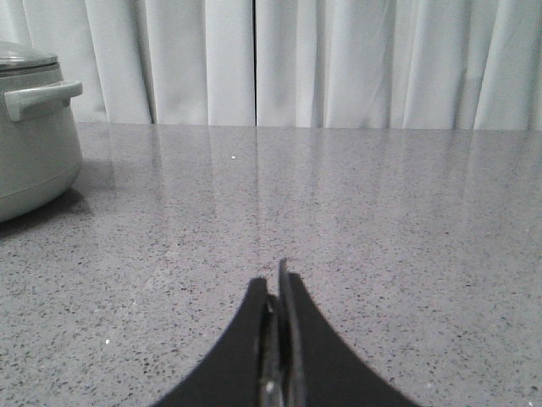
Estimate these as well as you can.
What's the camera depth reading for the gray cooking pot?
About 15 inches.
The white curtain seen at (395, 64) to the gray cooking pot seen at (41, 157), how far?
About 23 inches.
